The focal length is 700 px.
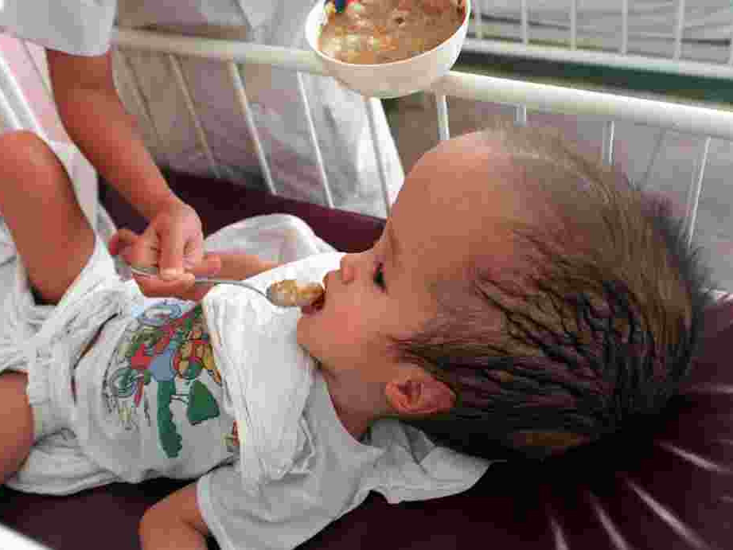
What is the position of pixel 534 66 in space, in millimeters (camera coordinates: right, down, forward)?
(450, -558, 1879)

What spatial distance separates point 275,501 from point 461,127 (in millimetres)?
1152

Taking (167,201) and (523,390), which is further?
(167,201)

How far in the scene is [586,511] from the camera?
749 millimetres

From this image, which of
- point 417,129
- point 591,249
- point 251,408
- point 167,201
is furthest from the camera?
point 417,129

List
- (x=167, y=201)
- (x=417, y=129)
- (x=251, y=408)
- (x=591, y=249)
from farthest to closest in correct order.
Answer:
(x=417, y=129) > (x=167, y=201) > (x=251, y=408) > (x=591, y=249)

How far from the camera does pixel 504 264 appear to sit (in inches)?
24.1

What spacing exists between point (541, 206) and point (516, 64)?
1407 mm

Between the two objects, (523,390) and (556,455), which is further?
(556,455)

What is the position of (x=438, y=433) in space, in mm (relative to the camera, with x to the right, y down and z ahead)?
(79, 174, 770)

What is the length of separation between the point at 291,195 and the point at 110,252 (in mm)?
400

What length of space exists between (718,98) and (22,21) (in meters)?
1.48

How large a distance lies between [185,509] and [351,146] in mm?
675

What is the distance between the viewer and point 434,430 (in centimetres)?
77

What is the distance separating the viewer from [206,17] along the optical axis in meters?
1.05

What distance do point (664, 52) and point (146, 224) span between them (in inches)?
50.2

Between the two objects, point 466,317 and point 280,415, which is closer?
point 466,317

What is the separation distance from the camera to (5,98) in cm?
123

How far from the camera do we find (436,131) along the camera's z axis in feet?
6.25

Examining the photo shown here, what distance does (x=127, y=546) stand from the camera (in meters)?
0.84

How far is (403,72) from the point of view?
71 cm

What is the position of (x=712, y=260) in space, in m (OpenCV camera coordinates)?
(0.70, -0.03, 1.42)

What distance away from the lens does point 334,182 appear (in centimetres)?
128
